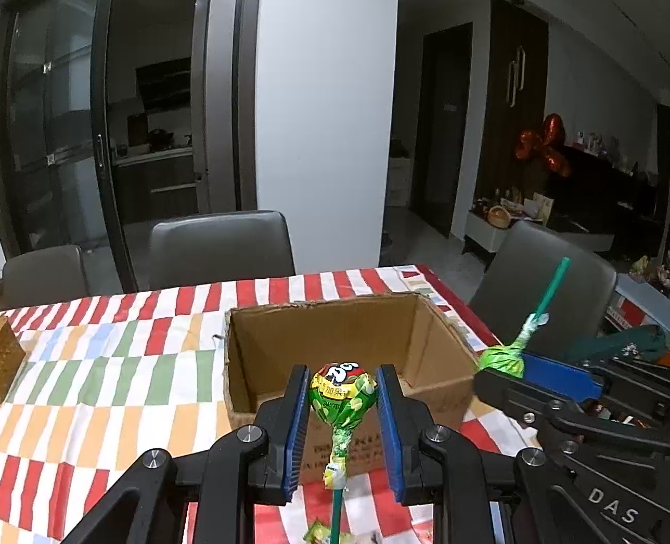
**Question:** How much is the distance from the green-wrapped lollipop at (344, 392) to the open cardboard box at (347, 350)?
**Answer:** approx. 302mm

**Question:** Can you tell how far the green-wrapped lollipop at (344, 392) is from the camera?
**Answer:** approx. 103mm

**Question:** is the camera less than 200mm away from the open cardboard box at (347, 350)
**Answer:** no

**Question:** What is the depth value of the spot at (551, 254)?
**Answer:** approx. 713mm

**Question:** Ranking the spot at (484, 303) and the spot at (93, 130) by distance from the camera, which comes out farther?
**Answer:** the spot at (93, 130)

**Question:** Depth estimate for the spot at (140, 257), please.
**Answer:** approx. 2435mm

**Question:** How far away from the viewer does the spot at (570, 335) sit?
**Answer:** approx. 631mm

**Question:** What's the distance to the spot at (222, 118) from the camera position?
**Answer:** approx. 1283mm

